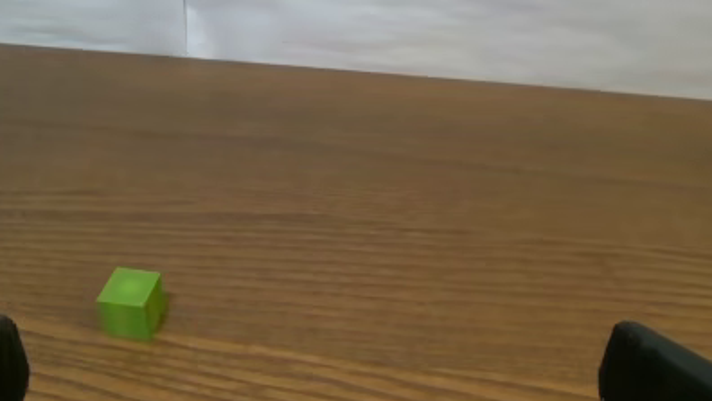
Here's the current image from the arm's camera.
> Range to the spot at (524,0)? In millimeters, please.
582 millimeters
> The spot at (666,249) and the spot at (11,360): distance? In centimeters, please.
41.4 centimeters
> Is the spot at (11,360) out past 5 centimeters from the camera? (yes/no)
Yes
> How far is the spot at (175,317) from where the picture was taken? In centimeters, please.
32.8 centimeters
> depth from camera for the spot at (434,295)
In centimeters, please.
35.9 centimeters
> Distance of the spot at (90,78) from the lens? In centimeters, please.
58.3 centimeters
